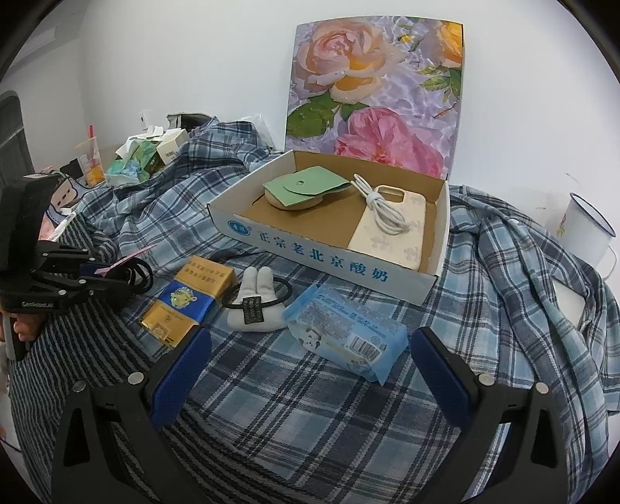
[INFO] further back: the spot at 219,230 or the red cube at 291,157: No red cube in view.
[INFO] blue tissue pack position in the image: 345,330
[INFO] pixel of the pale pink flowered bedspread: Not found.
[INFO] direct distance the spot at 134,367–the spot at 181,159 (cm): 38.2
